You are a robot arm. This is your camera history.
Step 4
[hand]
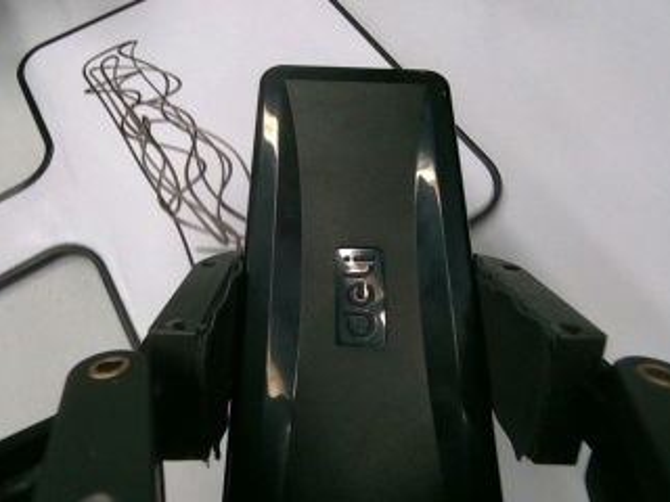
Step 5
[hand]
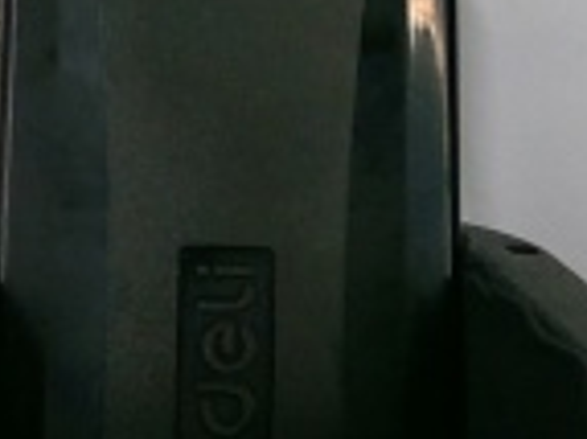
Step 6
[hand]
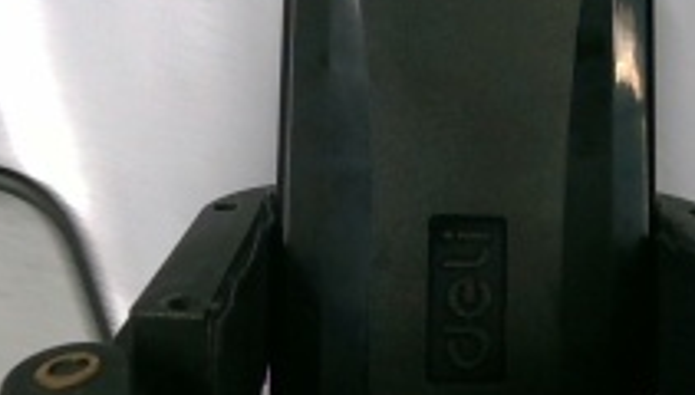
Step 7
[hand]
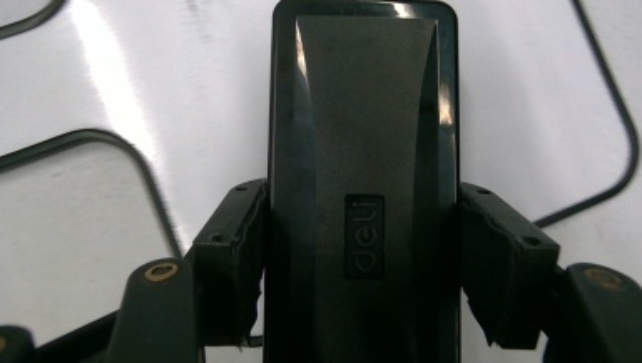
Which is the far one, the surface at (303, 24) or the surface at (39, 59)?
The surface at (39, 59), I'd say.
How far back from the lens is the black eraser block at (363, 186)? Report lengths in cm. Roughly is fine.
The camera is 8 centimeters from the black eraser block at (363, 186).
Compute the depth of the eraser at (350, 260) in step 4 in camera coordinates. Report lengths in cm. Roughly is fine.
I'd estimate 8 centimeters.
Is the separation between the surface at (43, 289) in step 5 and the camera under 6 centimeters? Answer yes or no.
no
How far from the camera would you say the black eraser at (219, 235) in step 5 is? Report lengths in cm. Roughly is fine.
Around 8 centimeters.
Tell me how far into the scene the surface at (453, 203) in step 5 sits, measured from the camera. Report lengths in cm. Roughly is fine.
About 9 centimeters.
